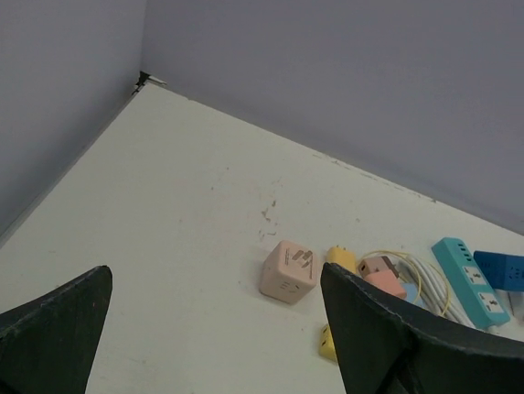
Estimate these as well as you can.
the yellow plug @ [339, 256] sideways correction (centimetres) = 16.3 right
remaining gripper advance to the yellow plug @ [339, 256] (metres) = 0.223
